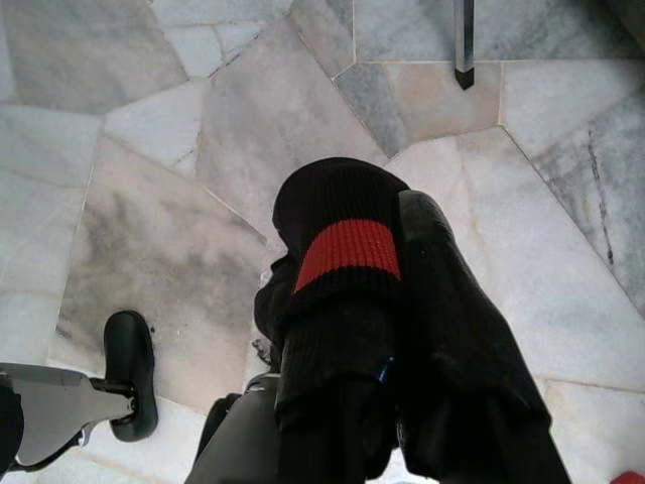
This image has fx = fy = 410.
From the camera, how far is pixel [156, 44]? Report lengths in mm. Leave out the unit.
687

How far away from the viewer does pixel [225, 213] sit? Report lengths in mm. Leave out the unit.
650

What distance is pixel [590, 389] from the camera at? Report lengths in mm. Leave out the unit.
621

